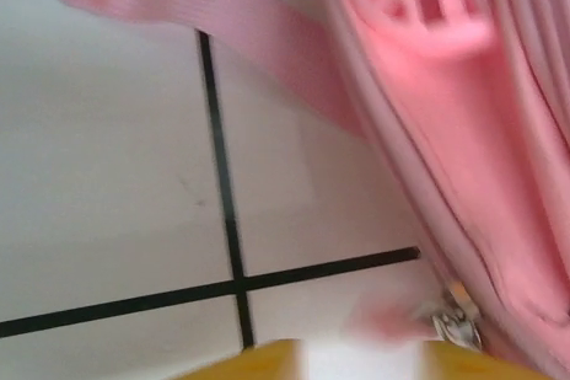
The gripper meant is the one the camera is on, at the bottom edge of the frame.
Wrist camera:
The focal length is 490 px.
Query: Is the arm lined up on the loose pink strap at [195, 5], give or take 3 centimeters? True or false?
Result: false
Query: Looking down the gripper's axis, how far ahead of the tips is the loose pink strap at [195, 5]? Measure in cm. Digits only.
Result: 8.3
